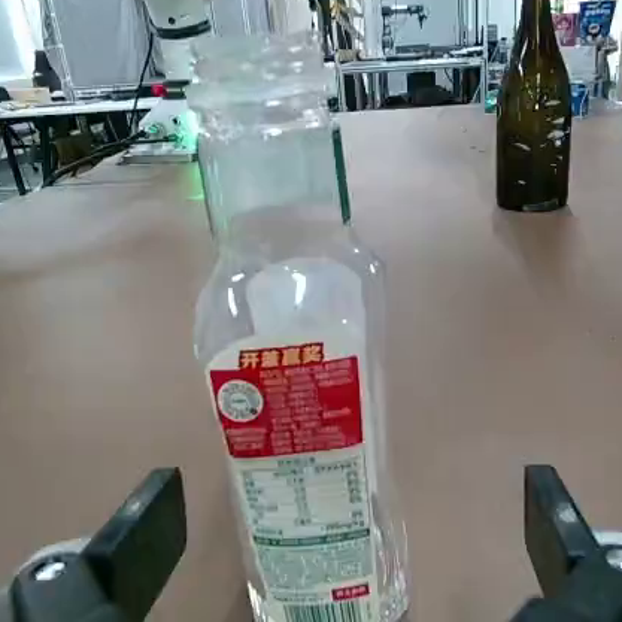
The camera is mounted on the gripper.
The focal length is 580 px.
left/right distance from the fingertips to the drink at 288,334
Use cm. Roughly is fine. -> Just about 2 cm left.
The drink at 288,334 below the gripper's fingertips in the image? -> No.
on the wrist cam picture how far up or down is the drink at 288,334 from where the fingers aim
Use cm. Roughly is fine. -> I'd say 4 cm up.
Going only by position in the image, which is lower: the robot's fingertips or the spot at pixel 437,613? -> The spot at pixel 437,613 is lower in the image.
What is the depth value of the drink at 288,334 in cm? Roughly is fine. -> It's about 16 cm away.
